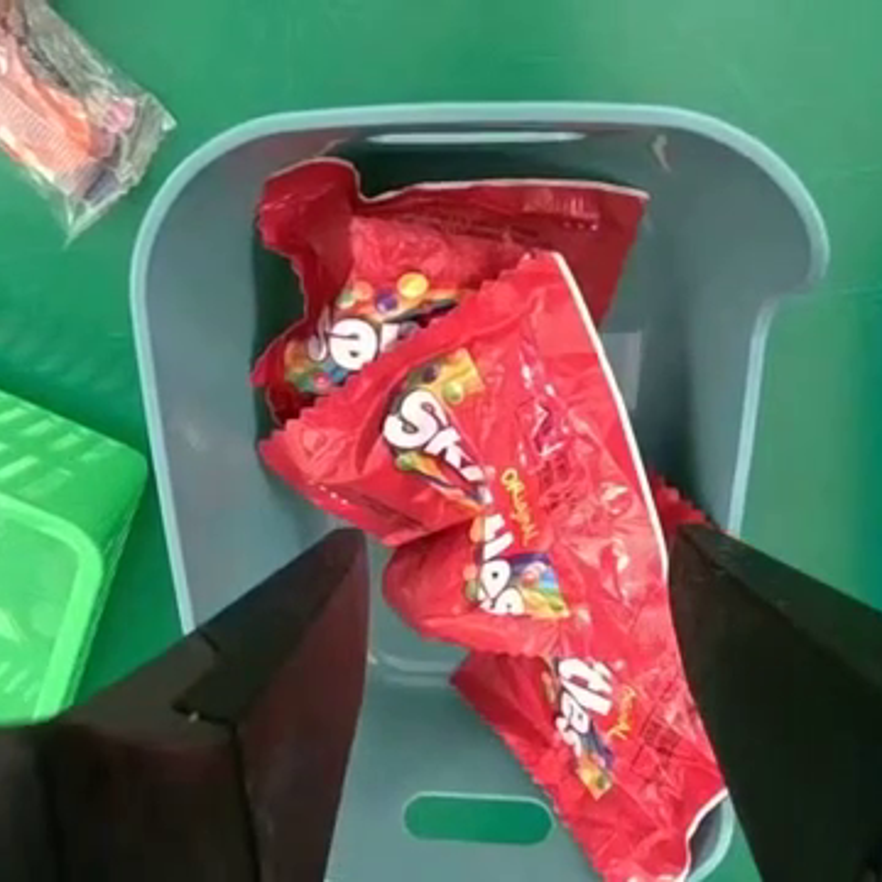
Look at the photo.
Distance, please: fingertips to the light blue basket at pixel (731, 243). The fingertips are 0.070 meters from the light blue basket at pixel (731, 243).
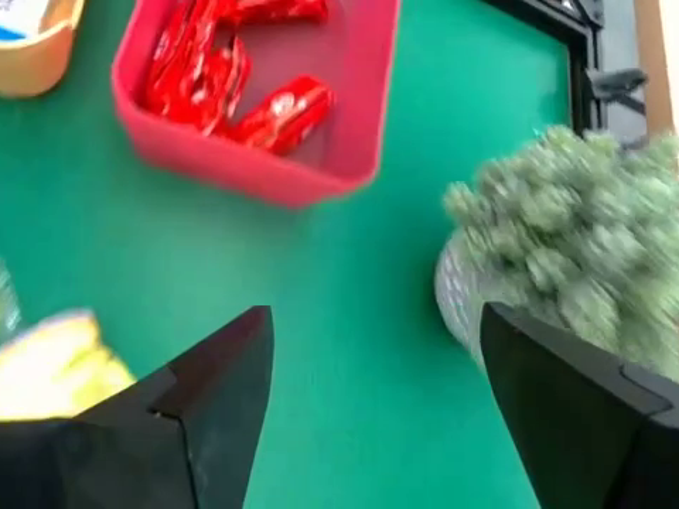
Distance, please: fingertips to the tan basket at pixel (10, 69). The fingertips are 0.198 meters from the tan basket at pixel (10, 69).
